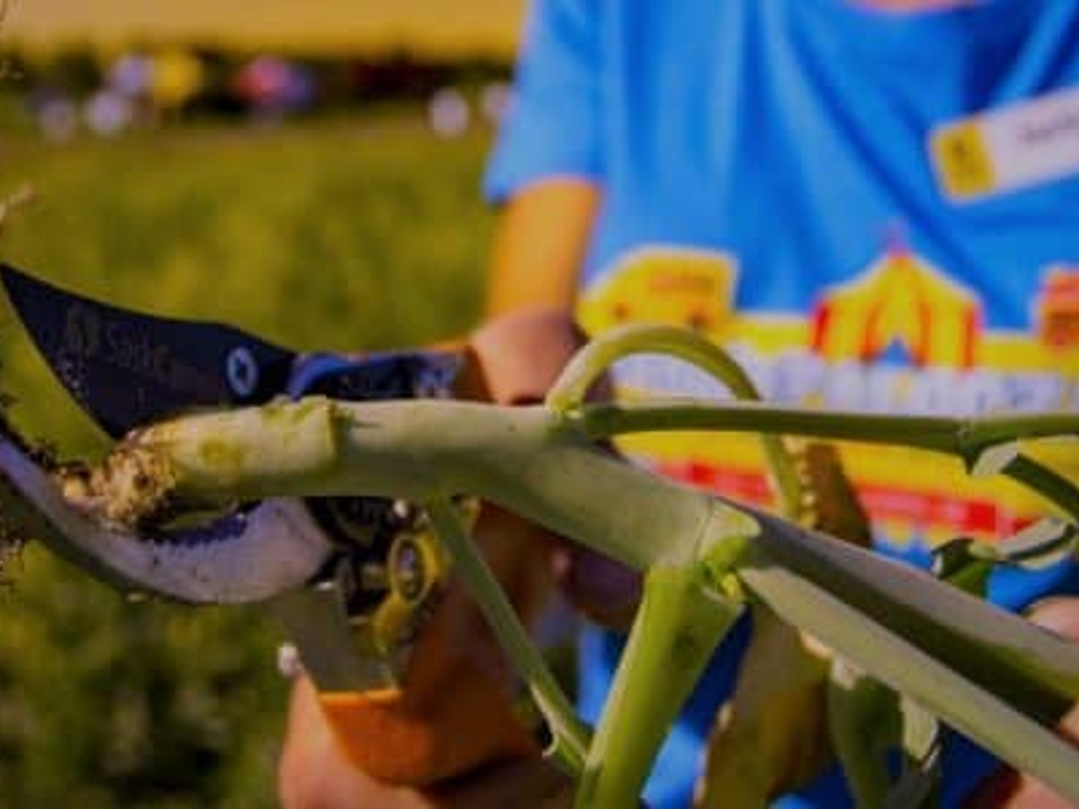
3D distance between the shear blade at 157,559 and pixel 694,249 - 31.1 centimeters
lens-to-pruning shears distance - 66.1 centimeters
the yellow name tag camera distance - 86.6 centimeters
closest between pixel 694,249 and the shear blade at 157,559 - the shear blade at 157,559
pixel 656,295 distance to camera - 89.9 centimeters
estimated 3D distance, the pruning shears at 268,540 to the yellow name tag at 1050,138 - 30.0 centimeters
